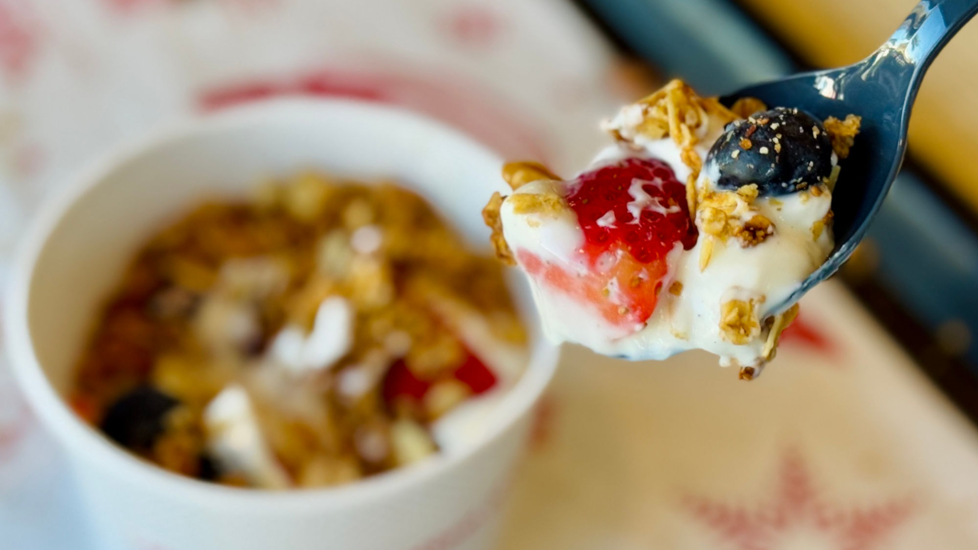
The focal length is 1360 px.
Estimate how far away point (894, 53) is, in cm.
16.5
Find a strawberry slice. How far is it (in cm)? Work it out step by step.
Pixel: (622, 238)
Opposite edges: (592, 304), (657, 160)
Span in pixels = √((657 − 592)² + (304 − 160)²) = 158 px
True span ≈ 1.8 cm
Distance = focal length × true span / span in pixels = 1360 × 1.8 / 158 = 15.5 cm
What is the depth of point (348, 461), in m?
0.216
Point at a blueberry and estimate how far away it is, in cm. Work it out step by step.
Pixel: (771, 153)
Opposite edges: (706, 161), (831, 146)
Span in pixels = √((831 − 706)² + (161 − 146)²) = 126 px
True span ≈ 1.4 cm
Distance = focal length × true span / span in pixels = 1360 × 1.4 / 126 = 15.1 cm
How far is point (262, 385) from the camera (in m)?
0.227
